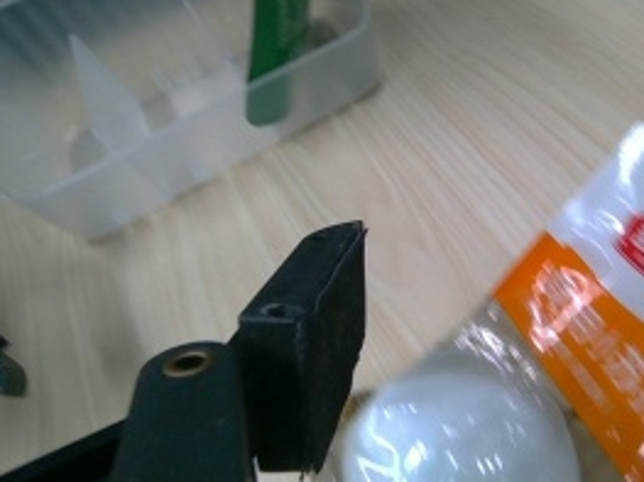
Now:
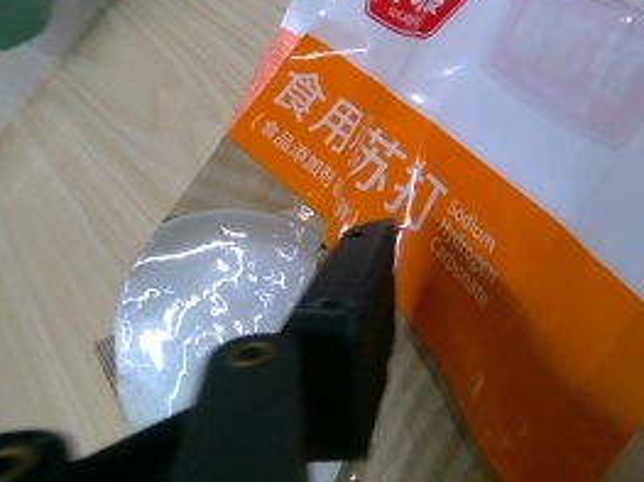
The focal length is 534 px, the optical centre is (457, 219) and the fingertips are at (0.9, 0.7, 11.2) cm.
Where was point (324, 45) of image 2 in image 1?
[578, 252]
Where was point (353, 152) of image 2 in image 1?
[601, 351]
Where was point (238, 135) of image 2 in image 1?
[504, 299]
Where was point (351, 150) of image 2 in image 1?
[595, 347]
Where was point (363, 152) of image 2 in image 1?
[618, 357]
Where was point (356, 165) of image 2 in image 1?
[610, 363]
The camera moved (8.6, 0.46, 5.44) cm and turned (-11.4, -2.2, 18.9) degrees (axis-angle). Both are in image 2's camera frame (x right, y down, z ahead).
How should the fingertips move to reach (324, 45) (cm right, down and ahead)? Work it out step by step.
Match in image 1: (578, 252)
Lens distortion: small
With the camera's turn undone = (578, 252) rotated by (11.4, 2.2, -18.9) degrees = (588, 101)
Disparity in x = 588 − 324 = 264 px
Pixels from centre = 588 − 457 = 131 px
Depth = (focal length × move right − pixels from centre × move ahead) ÷ disparity = (534 × 8.6 − 131 × 5.44) ÷ 264 = (4592.4 − 712.64) ÷ 264 = 3879.76 ÷ 264 = 14.7 cm
Right of the camera = (x − centre x) × depth ÷ focal length = (324 − 457) × 14.7 ÷ 534 = -3.7 cm
Down from the camera = (y − centre y) × depth ÷ focal length = (45 − 219) × 14.7 ÷ 534 = -4.8 cm
Offset = (right, down, depth) − fingertips = (-3.7, -4.8, 14.7) − (0.9, 0.7, 11.2) = (-4.6, -5.5, 3.5) cm
Between the fingers? no
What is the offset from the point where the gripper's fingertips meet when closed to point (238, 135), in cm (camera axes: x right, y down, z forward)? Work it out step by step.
Match in image 1: (504, 299)
Lens distortion: small
With the camera's turn undone = (504, 299) rotated by (11.4, 2.2, -18.9) degrees = (530, 171)
Disparity in x = 530 − 238 = 292 px
Pixels from centre = 530 − 457 = 73 px
Depth = (focal length × move right − pixels from centre × move ahead) ÷ disparity = (534 × 8.6 − 73 × 5.44) ÷ 292 = (4592.4 − 397.12) ÷ 292 = 4195.28 ÷ 292 = 14.4 cm
Right of the camera = (x − centre x) × depth ÷ focal length = (238 − 457) × 14.4 ÷ 534 = -5.9 cm
Down from the camera = (y − centre y) × depth ÷ focal length = (135 − 219) × 14.4 ÷ 534 = -2.3 cm
Offset = (right, down, depth) − fingertips = (-5.9, -2.3, 14.4) − (0.9, 0.7, 11.2) = (-6.8, -3.0, 3.2) cm
Between the fingers? no
